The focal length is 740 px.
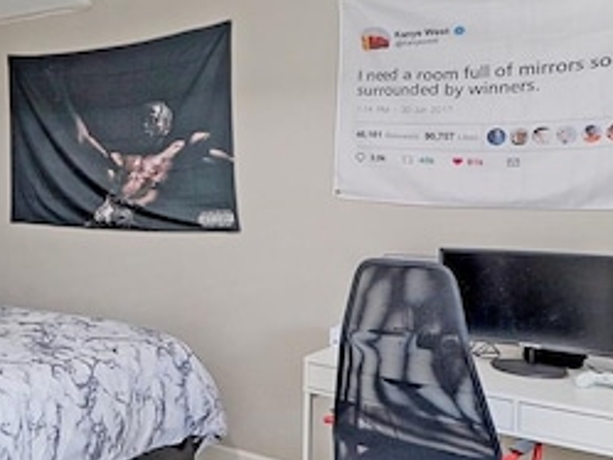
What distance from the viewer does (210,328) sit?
358 centimetres

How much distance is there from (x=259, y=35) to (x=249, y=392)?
1.65 metres

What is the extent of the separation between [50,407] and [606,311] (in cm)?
182

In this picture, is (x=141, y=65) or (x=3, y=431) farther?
(x=141, y=65)

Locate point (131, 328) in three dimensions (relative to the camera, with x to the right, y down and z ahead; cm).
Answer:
(-77, 43, 317)

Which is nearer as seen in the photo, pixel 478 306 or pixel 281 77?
pixel 478 306

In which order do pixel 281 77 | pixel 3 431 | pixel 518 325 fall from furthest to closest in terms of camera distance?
pixel 281 77 > pixel 518 325 > pixel 3 431

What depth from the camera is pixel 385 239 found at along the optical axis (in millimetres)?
3202

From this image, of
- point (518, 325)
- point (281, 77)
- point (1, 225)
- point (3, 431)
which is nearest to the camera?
point (3, 431)

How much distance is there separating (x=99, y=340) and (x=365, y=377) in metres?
1.16

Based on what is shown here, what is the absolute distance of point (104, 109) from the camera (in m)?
3.76

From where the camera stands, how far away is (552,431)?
2384 mm

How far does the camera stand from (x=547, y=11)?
2.90 metres

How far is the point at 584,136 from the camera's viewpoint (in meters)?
2.87

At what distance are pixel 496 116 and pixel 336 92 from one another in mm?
653

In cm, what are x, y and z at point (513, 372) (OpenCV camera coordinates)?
(63, 45, 266)

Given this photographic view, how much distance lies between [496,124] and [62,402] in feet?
6.16

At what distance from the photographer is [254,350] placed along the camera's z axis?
3487 millimetres

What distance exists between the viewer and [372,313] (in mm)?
2241

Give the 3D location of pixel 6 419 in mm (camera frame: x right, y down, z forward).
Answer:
(-932, 596, 2198)

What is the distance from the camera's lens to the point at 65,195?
390 cm

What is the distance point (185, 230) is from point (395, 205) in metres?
1.03

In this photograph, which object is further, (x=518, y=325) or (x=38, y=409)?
(x=518, y=325)
